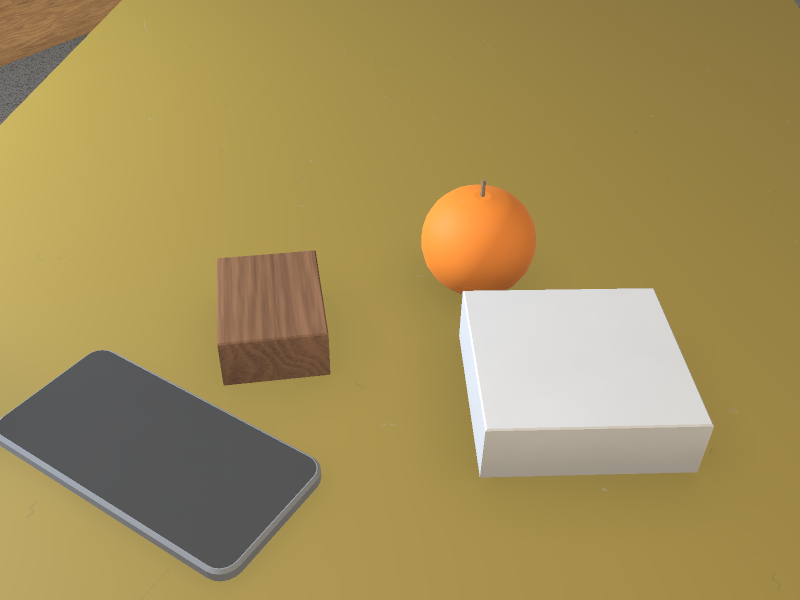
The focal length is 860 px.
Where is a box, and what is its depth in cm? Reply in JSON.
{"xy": [578, 384], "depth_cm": 41.2}
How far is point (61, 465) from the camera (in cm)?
40.1
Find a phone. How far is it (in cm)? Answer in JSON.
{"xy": [162, 461], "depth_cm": 40.4}
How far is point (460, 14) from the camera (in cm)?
86.8
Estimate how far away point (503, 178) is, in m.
0.623
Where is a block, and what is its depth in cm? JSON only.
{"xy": [271, 318], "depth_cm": 45.2}
